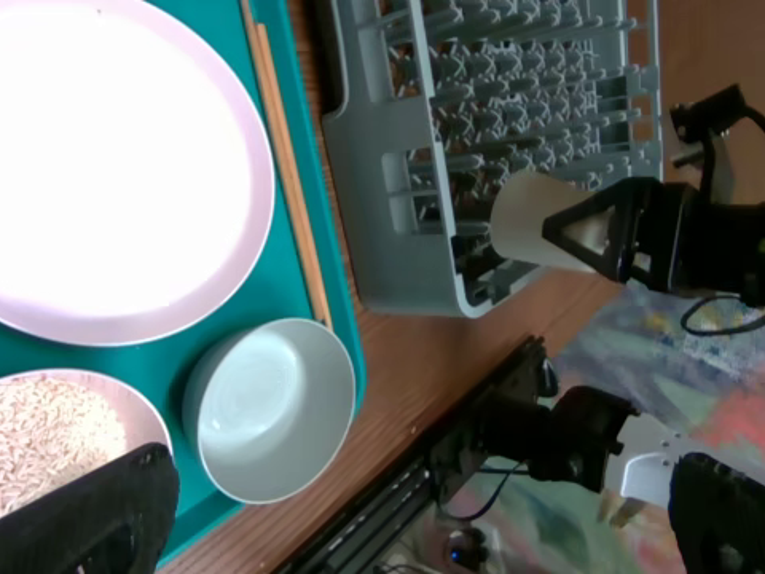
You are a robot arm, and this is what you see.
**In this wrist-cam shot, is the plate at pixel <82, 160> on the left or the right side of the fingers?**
left

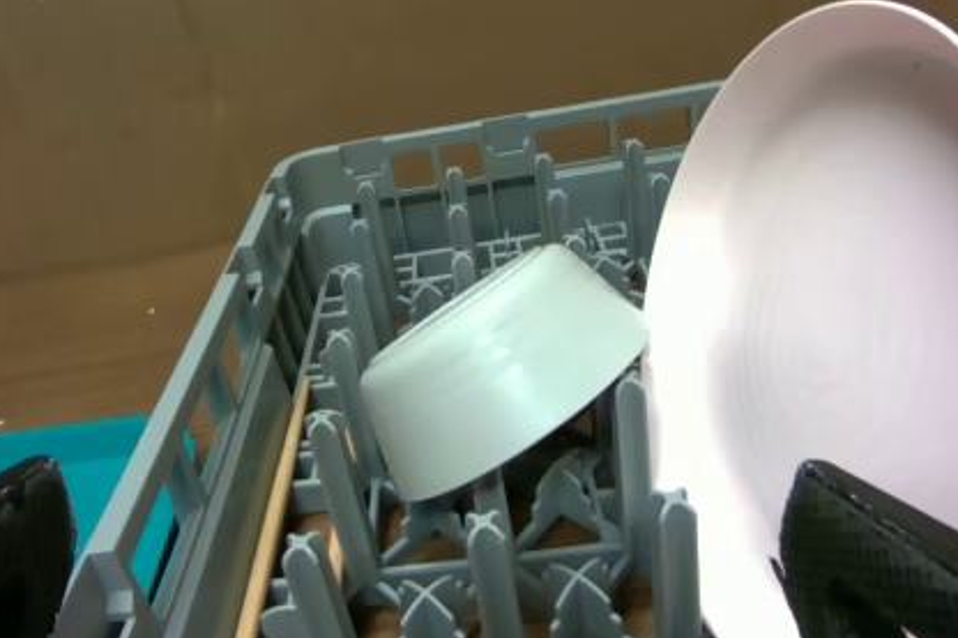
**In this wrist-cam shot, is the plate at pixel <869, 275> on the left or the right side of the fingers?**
right

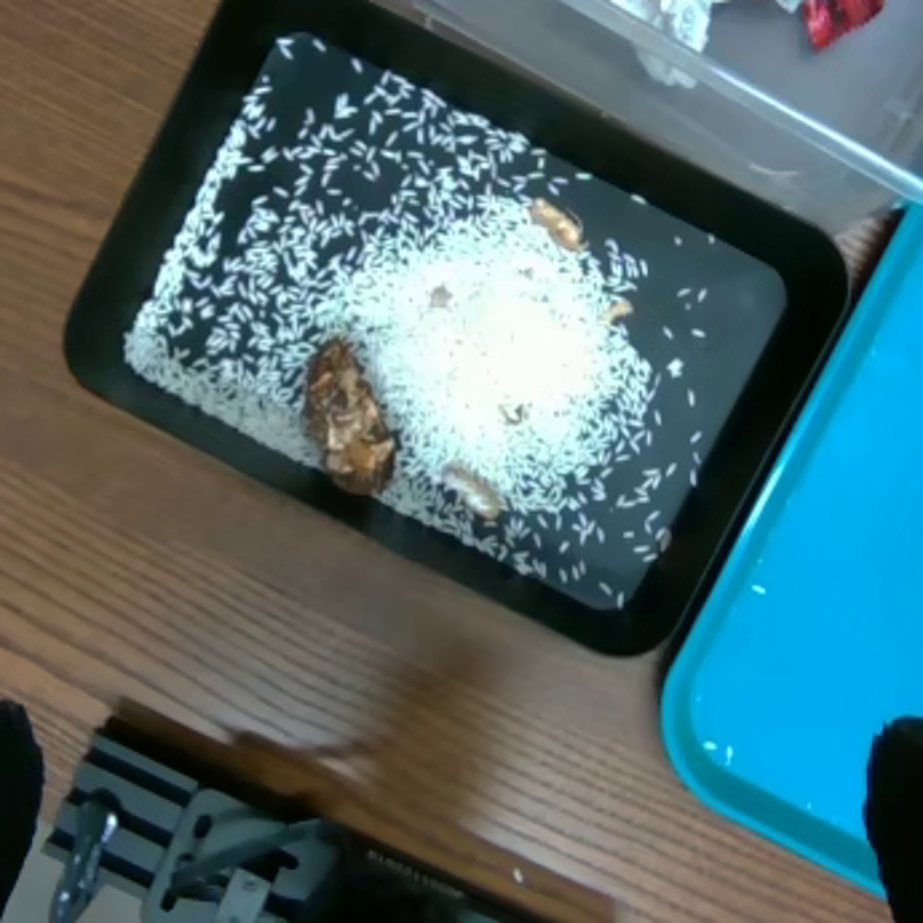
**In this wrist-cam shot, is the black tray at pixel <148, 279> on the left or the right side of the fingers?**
left

